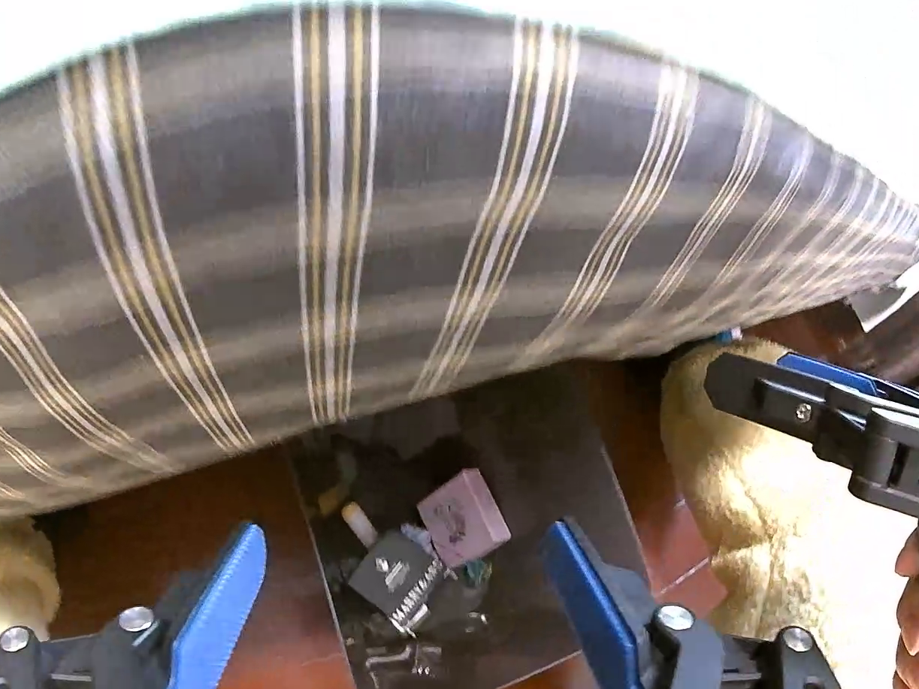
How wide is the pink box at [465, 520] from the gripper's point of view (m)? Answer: Approx. 0.070 m
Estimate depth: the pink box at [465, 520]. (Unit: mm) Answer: Approx. 410 mm
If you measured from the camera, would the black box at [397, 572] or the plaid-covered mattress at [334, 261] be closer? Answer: The plaid-covered mattress
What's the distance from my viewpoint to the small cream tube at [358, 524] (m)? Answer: Approx. 0.419 m
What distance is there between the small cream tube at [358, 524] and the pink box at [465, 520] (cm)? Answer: Approx. 9.9 cm
